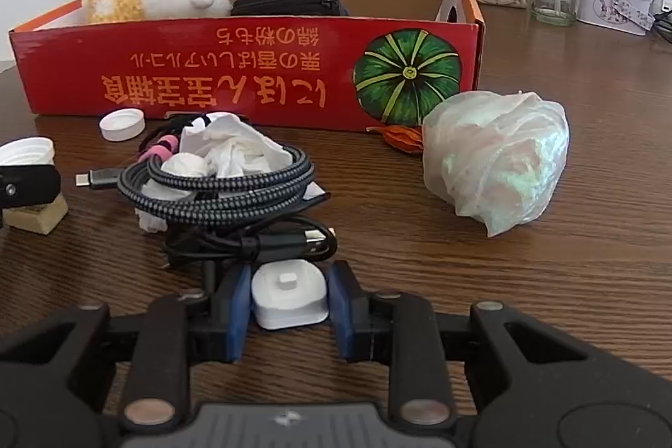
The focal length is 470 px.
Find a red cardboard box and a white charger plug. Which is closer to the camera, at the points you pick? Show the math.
Red cardboard box: at (250, 80), depth: about 27.3 cm
White charger plug: at (288, 297), depth: about 14.4 cm
Compare the depths: 14.4 < 27.3
Closer: white charger plug
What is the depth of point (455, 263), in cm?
18.1
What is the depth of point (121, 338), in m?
0.085
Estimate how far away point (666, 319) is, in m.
0.136
